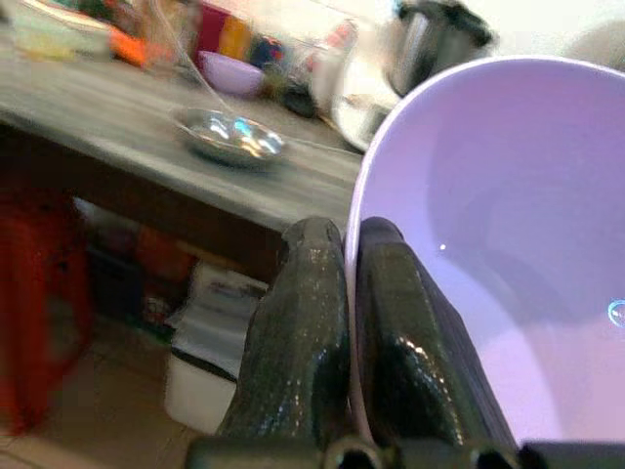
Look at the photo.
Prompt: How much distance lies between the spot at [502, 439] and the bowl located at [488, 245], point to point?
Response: 3.5 in

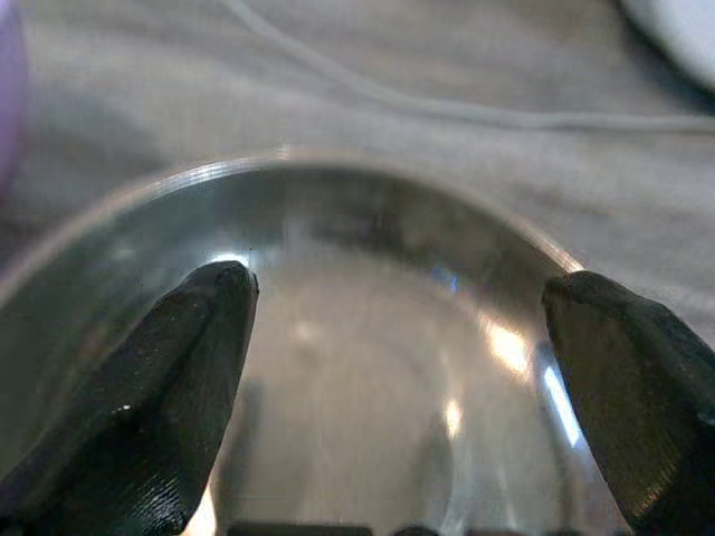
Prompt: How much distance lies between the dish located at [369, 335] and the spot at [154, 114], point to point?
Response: 4.7 in

